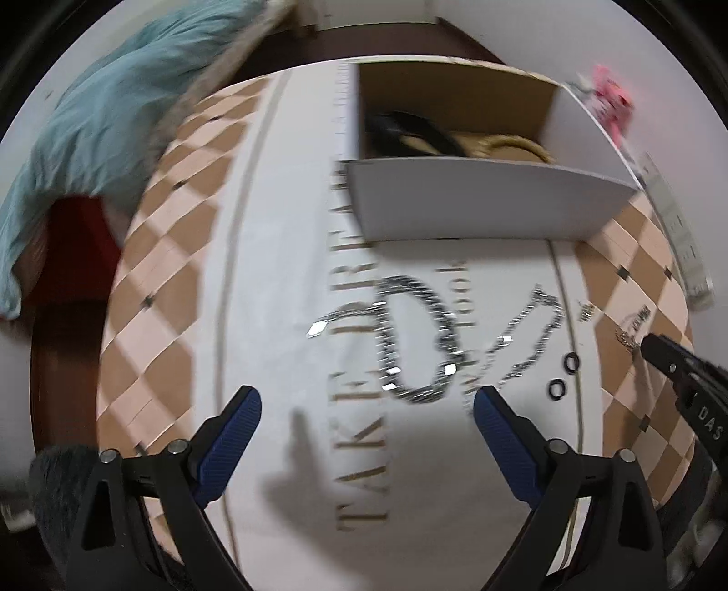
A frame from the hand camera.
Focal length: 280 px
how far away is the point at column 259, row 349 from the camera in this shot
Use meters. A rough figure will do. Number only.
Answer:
0.16
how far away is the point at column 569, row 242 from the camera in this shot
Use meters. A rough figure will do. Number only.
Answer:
0.16
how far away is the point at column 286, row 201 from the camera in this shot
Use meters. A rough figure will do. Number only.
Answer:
0.19
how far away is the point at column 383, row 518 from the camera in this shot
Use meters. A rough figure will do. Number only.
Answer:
0.12
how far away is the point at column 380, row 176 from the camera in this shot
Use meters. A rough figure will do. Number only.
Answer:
0.11
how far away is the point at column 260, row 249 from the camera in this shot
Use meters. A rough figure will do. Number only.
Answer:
0.18
